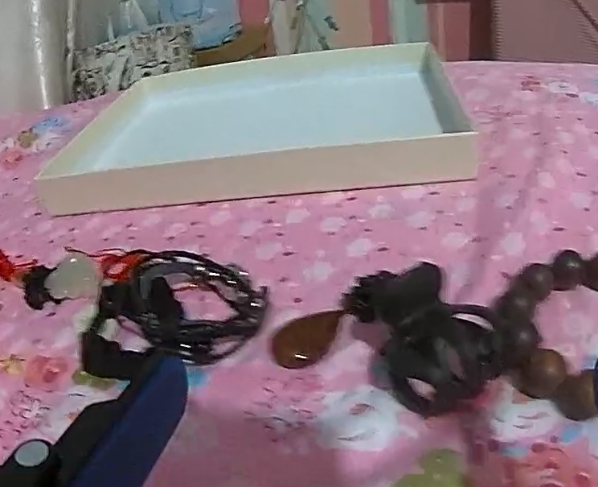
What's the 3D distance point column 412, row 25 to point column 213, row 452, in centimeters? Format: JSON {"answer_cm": 110.5}
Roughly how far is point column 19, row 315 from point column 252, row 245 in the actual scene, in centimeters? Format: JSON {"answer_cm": 15.3}
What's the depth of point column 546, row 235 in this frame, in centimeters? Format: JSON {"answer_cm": 24.4}
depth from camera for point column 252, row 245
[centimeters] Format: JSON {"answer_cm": 28.9}
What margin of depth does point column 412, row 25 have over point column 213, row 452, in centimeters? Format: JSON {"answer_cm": 88.8}
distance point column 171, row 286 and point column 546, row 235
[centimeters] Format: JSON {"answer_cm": 20.5}
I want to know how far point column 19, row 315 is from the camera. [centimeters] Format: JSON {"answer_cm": 26.7}
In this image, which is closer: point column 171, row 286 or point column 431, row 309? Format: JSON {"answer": "point column 431, row 309"}
